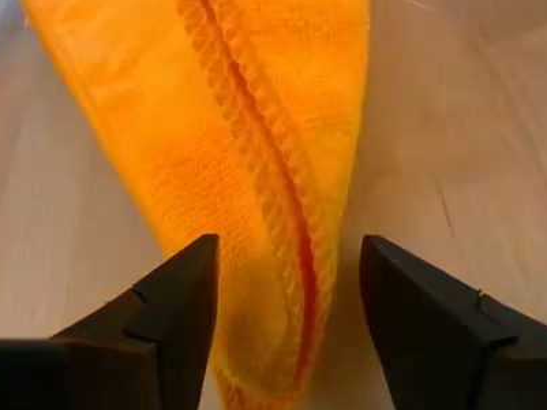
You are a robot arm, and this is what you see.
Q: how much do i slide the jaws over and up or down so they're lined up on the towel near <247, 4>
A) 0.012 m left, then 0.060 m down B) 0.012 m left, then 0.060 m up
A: B
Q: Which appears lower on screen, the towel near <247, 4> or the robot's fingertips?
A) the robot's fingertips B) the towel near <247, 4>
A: A
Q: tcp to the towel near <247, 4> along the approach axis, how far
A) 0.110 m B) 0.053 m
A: B
